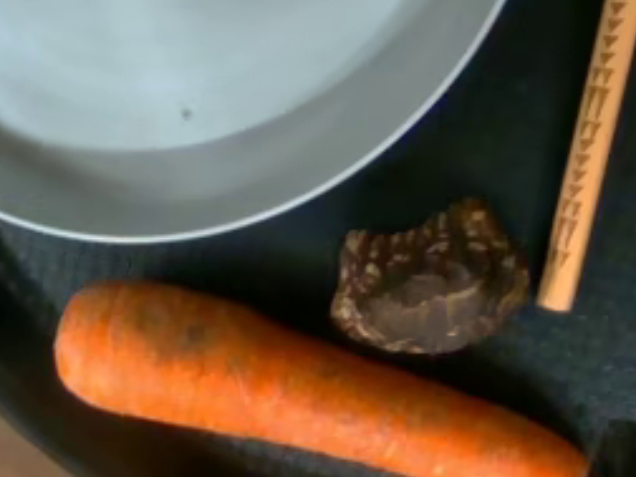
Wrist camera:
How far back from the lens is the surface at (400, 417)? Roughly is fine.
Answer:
~19cm
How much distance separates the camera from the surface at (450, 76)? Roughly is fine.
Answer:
~18cm
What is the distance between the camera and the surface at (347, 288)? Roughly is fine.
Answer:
~20cm
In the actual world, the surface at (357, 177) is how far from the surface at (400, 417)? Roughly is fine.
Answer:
~6cm
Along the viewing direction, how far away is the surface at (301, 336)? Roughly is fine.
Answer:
~19cm
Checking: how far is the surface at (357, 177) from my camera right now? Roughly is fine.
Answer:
~20cm
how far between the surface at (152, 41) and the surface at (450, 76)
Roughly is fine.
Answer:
~7cm
